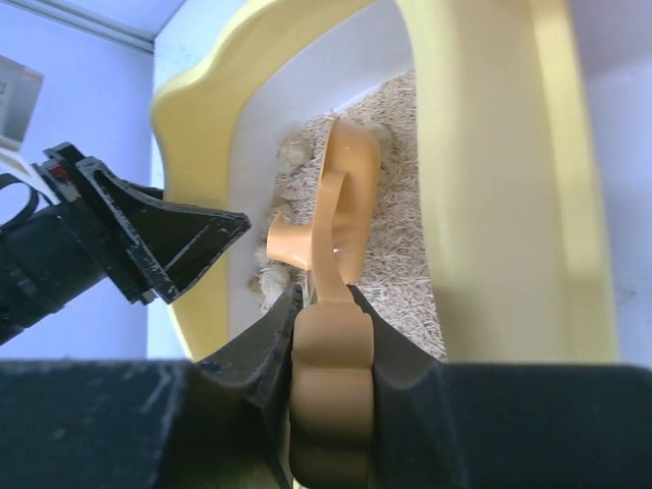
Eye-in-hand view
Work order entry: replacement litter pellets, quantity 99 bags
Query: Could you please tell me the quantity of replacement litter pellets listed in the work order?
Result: 99 bags
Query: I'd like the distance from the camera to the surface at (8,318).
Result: Roughly 22.3 cm.
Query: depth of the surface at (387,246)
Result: About 28.4 cm from the camera.
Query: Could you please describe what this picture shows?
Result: A gripper is holding an orange plastic scoop over a pale-yellow tray containing beige litter pellets and a few clumps, with a black mechanical gripper visible at the left.
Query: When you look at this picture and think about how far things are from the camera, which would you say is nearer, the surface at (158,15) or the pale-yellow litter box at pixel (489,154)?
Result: The pale-yellow litter box at pixel (489,154) sits closer.
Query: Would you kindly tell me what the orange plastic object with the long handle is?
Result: It appears to be a scoop.
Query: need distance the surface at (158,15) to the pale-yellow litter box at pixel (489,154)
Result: I'd say 78.5 cm.
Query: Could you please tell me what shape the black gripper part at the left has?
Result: It is roughly triangular, tapering to a point.
